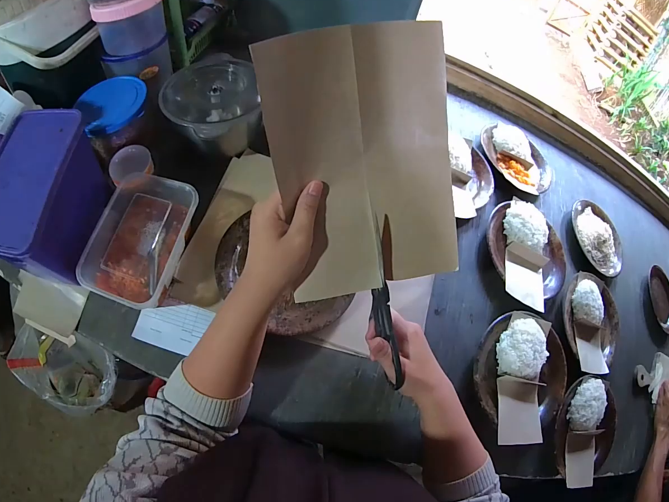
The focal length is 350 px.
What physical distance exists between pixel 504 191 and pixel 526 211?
62mm

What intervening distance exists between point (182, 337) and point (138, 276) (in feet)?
0.317

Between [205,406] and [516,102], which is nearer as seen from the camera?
[205,406]

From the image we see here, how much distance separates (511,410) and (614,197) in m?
0.692

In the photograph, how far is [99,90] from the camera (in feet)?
1.411

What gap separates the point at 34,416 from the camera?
0.816 meters

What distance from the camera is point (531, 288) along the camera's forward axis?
0.495m

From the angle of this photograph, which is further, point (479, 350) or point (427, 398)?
point (479, 350)

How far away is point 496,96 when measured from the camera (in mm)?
704

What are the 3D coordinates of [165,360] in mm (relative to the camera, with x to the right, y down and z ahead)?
(-211, 143, 383)

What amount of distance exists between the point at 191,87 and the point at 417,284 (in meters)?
0.460

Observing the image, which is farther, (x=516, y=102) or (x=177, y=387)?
(x=516, y=102)

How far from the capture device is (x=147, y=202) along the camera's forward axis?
0.404 m

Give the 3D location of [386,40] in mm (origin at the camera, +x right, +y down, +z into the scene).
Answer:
(47, -172, 244)

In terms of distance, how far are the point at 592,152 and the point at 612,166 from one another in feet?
0.317

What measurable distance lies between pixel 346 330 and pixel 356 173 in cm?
22.1

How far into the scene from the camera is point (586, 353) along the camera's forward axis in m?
0.465

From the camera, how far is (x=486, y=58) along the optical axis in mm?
2245

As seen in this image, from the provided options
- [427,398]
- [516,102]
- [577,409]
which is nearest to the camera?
[427,398]

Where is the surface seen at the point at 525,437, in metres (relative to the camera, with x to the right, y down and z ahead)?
(0.278, 0.267, 0.383)

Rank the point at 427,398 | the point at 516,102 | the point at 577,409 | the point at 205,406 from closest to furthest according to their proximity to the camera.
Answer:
the point at 205,406 → the point at 427,398 → the point at 577,409 → the point at 516,102

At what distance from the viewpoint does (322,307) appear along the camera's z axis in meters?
0.441

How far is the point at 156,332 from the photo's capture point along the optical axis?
39.3 cm
